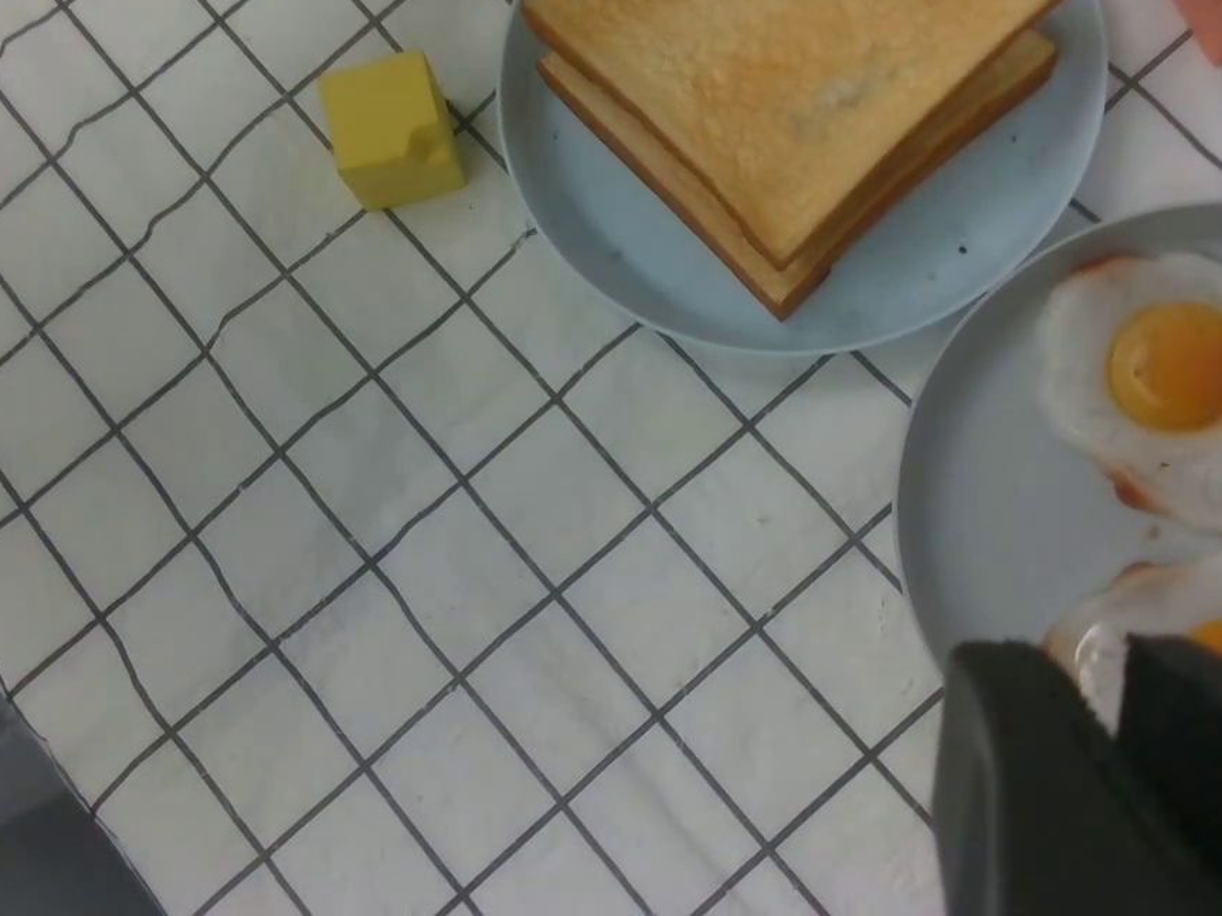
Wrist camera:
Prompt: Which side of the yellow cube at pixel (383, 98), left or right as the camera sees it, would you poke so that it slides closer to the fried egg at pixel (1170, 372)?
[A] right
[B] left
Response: [B] left

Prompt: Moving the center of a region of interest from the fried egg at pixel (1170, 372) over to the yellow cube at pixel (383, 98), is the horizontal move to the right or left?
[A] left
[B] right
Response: [A] left

